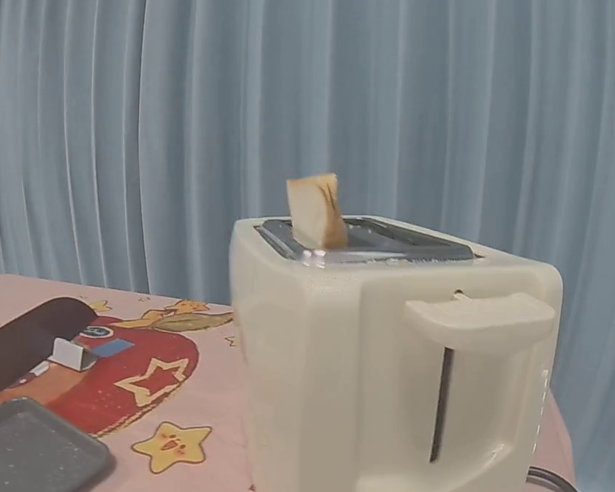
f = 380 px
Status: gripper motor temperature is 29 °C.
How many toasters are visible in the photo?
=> There is one toaster visible.
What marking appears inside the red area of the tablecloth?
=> A star outline
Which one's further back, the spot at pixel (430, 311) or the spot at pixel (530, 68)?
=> spot at pixel (530, 68)
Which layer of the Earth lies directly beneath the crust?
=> The mantle lies directly beneath the Earth's crust.
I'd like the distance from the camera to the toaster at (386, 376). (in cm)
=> 11.4
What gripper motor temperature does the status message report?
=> The reported gripper motor temperature is 29 °C.
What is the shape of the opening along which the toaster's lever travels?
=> The opening is a narrow, straight vertical slit.
